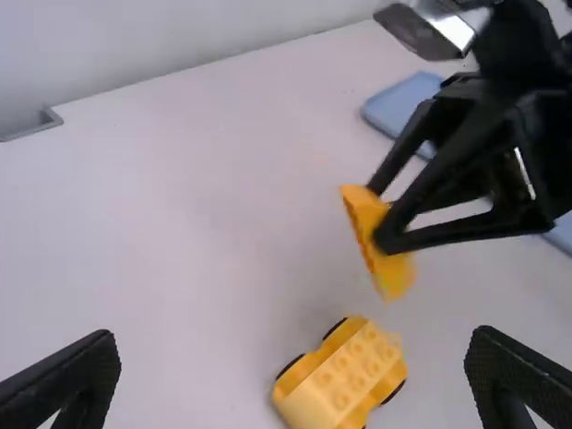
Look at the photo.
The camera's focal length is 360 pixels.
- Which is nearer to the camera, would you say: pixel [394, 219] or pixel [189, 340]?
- Pixel [394, 219]
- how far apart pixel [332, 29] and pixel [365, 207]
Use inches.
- 27.4 inches
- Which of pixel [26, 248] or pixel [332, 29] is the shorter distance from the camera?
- Pixel [26, 248]
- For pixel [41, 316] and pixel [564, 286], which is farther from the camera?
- Pixel [564, 286]
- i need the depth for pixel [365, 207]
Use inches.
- 6.8 inches
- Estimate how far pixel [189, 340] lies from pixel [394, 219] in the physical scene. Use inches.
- 6.8 inches
